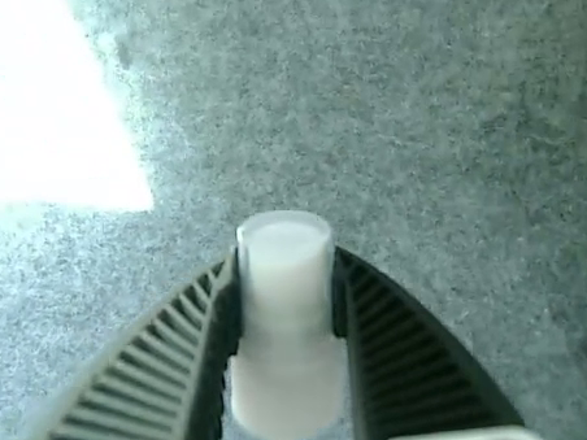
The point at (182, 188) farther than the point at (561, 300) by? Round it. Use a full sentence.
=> The point at (182, 188) is more remote from the camera than the point at (561, 300) by 0.06m.
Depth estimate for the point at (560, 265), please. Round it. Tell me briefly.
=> Measured from the camera, the point at (560, 265) is 0.30m away.
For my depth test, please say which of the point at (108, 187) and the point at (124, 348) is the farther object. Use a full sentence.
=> Of the point at (108, 187) and the point at (124, 348), the one farther from the camera is the point at (108, 187).
